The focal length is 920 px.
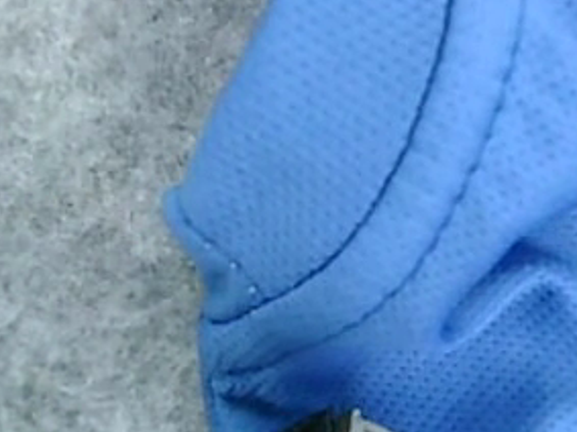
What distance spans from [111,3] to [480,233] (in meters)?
0.061

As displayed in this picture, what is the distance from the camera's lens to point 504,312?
12.6cm

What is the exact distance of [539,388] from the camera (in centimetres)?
12.5

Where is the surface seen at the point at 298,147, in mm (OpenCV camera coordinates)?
(1, -9, 123)

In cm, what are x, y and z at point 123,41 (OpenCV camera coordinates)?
(-2.3, -2.4, 13.6)

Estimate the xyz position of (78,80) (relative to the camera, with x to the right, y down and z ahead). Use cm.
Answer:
(-2.9, -1.9, 13.6)

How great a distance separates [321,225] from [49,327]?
1.64 inches

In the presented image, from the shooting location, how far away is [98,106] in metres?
0.136

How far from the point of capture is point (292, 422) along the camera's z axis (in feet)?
0.410

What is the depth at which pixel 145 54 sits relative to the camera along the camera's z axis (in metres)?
0.136

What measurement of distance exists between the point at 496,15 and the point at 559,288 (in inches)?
1.49

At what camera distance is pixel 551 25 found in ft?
0.397

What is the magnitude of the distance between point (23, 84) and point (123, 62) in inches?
0.56

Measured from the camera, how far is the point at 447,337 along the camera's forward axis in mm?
125

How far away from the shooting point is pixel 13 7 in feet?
0.449

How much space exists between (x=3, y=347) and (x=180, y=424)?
27 millimetres

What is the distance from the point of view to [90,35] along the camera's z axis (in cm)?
13.6
